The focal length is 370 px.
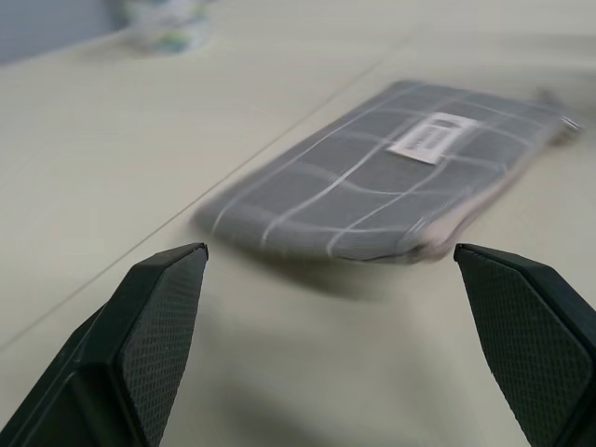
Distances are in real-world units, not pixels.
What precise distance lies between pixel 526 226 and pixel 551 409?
0.395 feet

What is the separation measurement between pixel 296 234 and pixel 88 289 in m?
0.095

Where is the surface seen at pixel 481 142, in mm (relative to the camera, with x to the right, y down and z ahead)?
(104, -47, 207)

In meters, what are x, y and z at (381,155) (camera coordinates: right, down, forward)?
(0.047, -0.040, 0.209)

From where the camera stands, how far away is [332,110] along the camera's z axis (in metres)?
0.283

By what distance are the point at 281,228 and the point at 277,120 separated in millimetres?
137

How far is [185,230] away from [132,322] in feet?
0.415

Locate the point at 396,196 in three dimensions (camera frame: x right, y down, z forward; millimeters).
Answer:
(46, -13, 172)

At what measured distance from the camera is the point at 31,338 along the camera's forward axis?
0.142 meters

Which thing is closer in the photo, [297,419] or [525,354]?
[525,354]

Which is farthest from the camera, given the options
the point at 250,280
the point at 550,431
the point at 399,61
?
the point at 399,61

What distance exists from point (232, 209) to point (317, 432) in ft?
0.368

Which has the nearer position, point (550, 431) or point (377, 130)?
point (550, 431)

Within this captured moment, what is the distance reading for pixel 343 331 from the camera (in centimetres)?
13.2

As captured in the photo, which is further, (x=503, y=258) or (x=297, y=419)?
(x=297, y=419)

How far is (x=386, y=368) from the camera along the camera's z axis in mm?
117

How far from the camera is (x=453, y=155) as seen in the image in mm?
197

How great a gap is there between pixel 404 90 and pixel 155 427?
0.952 feet

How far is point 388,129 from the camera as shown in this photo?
0.236 meters

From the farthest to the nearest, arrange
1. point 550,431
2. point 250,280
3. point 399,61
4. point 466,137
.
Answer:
point 399,61
point 466,137
point 250,280
point 550,431

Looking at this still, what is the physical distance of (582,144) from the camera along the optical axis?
0.699ft

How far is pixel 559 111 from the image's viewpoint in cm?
24.2

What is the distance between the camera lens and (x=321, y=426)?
0.109 m
